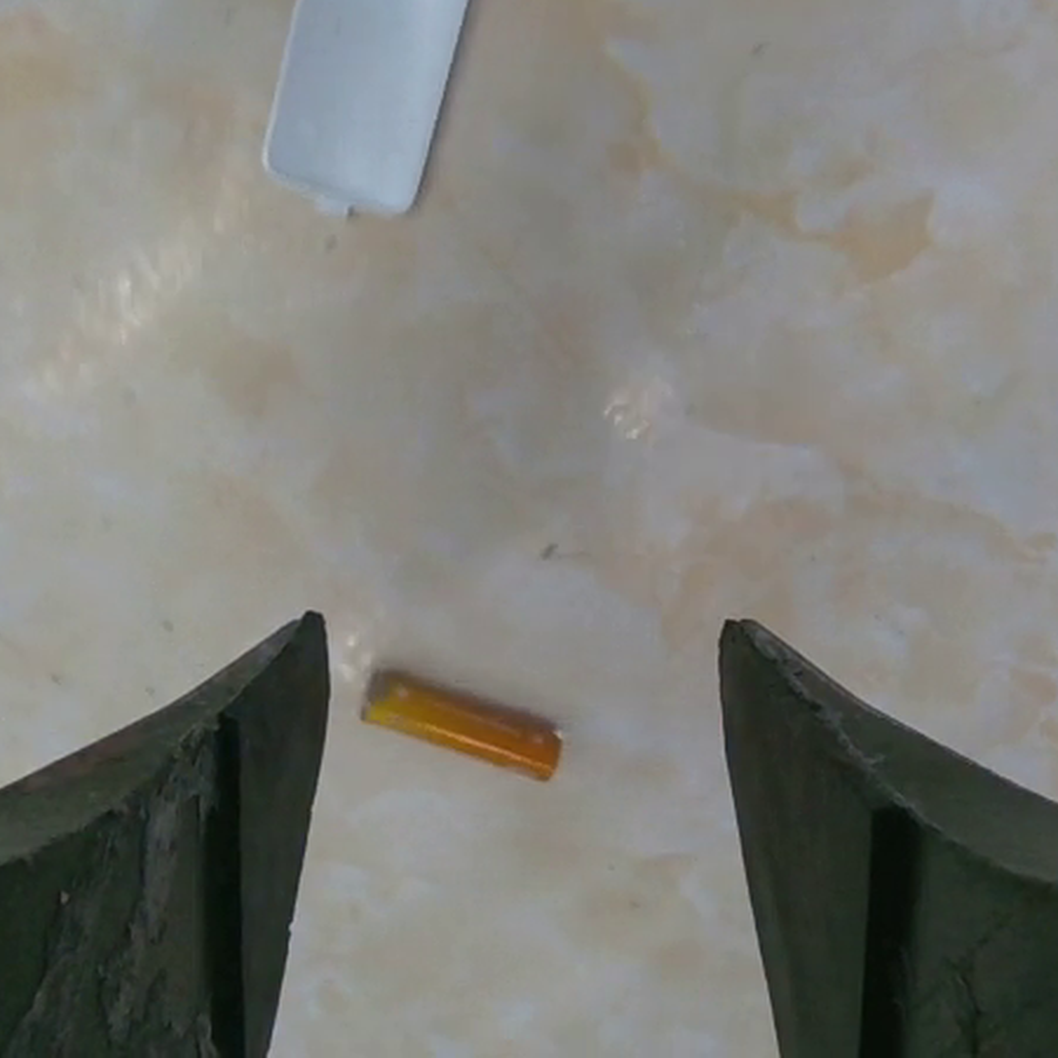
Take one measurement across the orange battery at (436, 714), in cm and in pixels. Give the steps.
Physical size ≈ 4.4 cm
Edges: (368, 691), (559, 755)
Apparent size = sqrt((559 - 368)^2 + (755 - 691)^2) = 201 px
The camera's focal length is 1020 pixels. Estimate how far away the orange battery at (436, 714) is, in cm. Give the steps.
Distance = focal length * physical size / apparent size = 1020 * 4.4 / 201 = 22.3 cm
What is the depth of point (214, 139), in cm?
17.9
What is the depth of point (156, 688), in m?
0.212
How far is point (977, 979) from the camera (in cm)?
6.3
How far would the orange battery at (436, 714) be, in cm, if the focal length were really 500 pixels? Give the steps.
Distance = focal length * physical size / apparent size = 500 * 4.4 / 201 = 10.9 cm
